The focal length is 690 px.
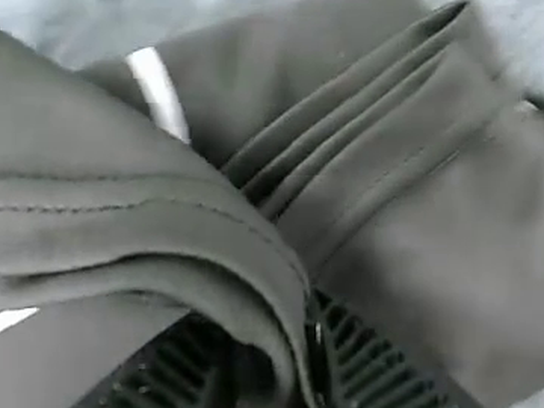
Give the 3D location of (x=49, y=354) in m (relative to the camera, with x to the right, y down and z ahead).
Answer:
(-0.047, 0.032, 0.149)

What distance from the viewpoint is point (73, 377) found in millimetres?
149

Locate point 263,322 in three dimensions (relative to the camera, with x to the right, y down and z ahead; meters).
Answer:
(-0.001, 0.020, 0.119)

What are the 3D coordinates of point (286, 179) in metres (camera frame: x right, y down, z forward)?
(0.003, -0.006, 0.155)

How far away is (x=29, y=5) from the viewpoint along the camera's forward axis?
178 millimetres

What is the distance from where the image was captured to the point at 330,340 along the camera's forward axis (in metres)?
0.109

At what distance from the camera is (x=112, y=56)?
0.593 ft

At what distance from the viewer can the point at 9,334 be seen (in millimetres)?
150

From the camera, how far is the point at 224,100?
16.0 cm

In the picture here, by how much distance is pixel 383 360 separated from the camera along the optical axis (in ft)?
0.340

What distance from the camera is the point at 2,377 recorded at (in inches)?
5.90

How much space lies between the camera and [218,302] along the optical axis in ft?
0.386
